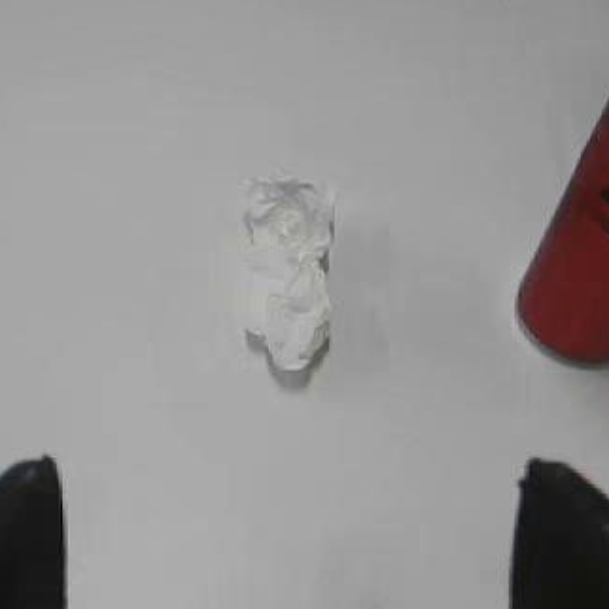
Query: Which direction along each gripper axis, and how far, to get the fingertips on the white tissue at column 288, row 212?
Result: Right 0.5 cm, then down 5.2 cm, then forward 30.9 cm
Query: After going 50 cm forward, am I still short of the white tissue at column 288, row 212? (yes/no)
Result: No
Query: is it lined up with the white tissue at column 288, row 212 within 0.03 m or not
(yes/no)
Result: No
